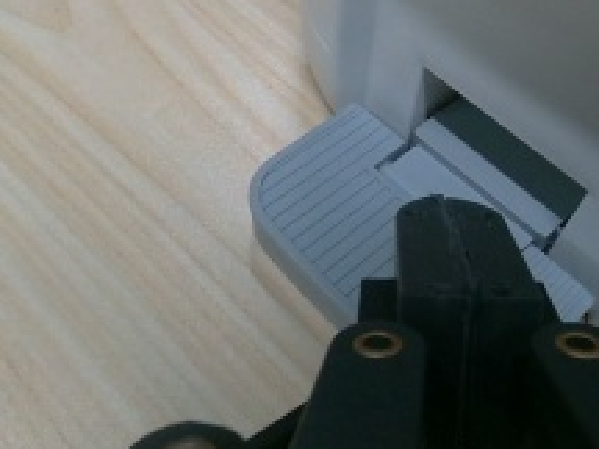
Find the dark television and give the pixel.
not visible
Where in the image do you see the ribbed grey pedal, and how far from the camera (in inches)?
(339, 212), 4.8 inches
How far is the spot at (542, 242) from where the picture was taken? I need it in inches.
4.7 inches
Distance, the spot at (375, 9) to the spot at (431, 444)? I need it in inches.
3.3 inches
